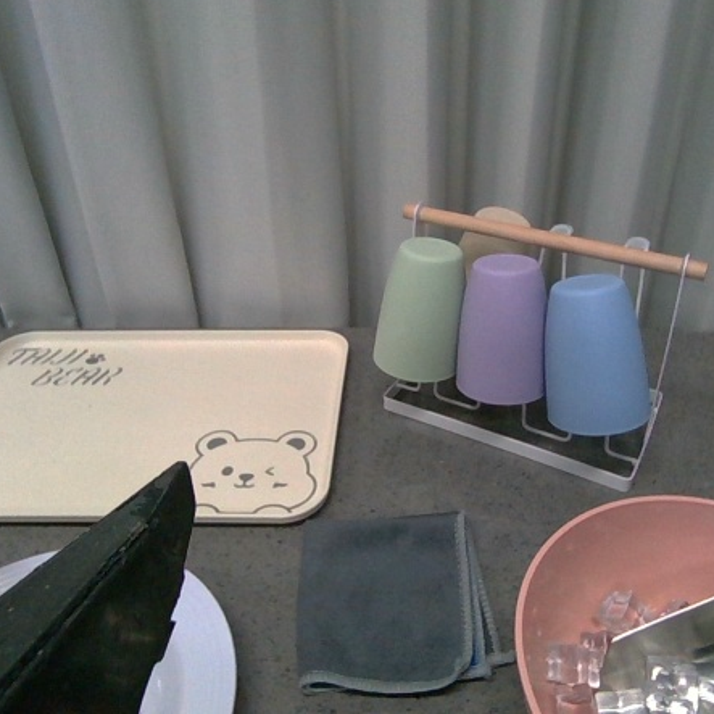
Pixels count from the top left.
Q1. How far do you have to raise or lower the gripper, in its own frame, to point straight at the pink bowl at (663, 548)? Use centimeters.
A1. down 22.9cm

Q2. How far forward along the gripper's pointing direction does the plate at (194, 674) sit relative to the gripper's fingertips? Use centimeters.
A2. 14.0cm

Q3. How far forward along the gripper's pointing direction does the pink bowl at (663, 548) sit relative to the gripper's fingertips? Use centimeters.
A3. 18.8cm

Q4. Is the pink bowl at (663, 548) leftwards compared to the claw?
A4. no

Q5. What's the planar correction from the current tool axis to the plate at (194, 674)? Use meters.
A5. left 0.122m, down 0.278m

